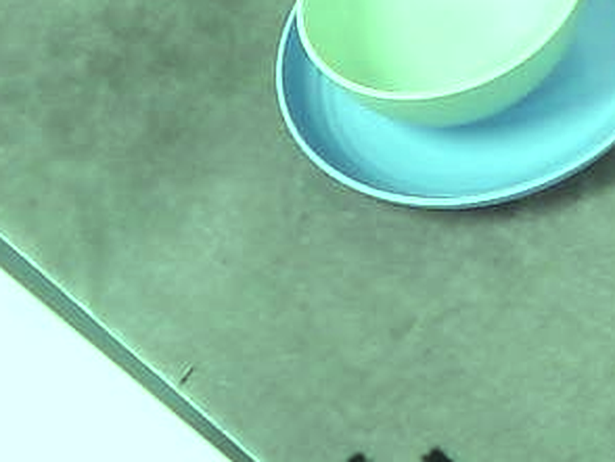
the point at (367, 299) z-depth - 42.4 centimeters.
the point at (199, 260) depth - 46.9 centimeters.
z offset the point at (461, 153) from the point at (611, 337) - 6.6 centimeters.
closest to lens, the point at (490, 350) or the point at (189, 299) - The point at (490, 350).
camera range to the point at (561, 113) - 42.7 centimeters.
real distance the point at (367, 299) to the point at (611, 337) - 11.0 centimeters.
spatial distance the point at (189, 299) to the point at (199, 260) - 2.2 centimeters.
